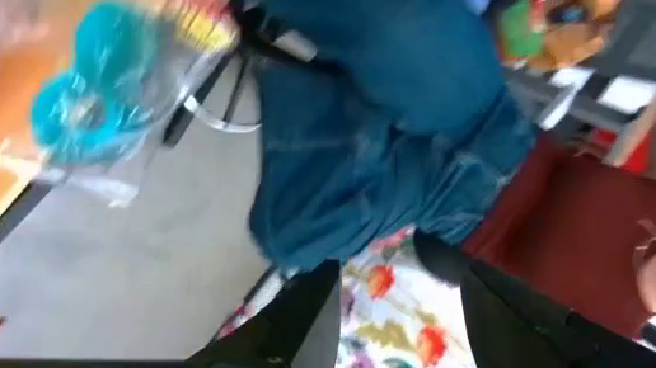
I'm trying to tell which is farther from the camera, the spot at <492, 85> or the spot at <425, 321>.
The spot at <425, 321>
I'm trying to tell which is farther from the camera, the spot at <603, 50> or the spot at <183, 249>.
The spot at <183, 249>
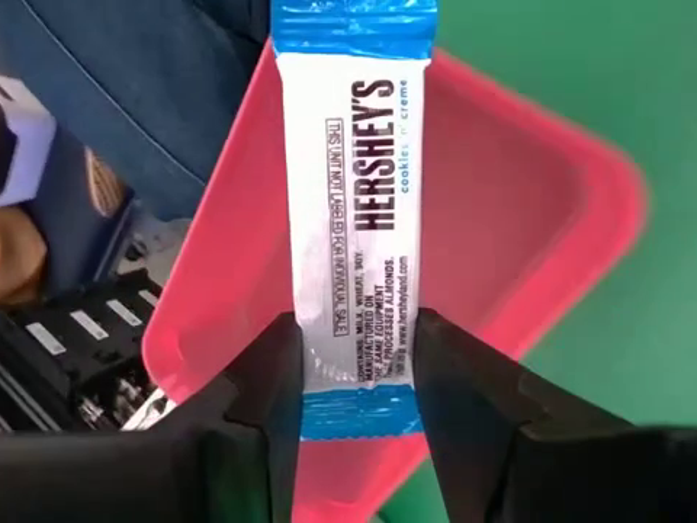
I'm trying to tell which is farther from the camera, the spot at <169, 371> or the spot at <373, 177>.
The spot at <169, 371>
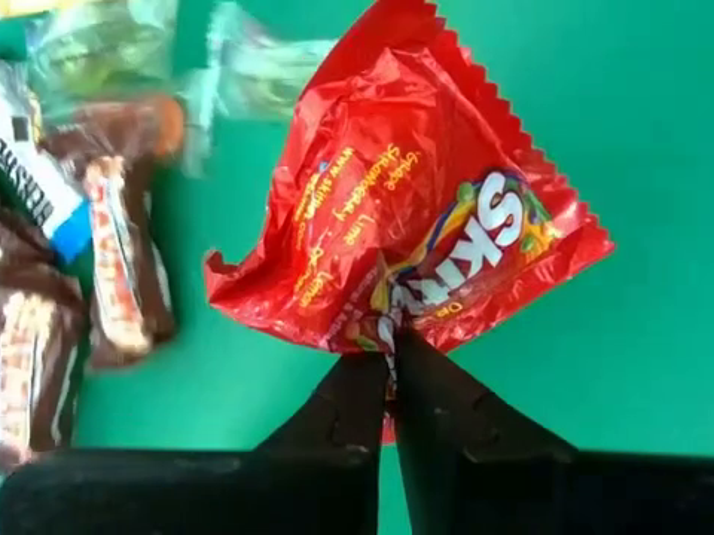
I'm trying to tell which is farther from the camera, the spot at <164, 231> or the spot at <612, 294>.
The spot at <164, 231>
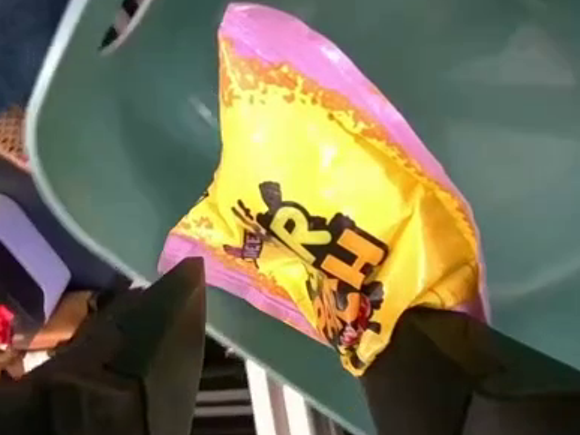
I'm trying to tell which is farther from the camera, the spot at <33, 197> or the spot at <340, 290>.
The spot at <33, 197>
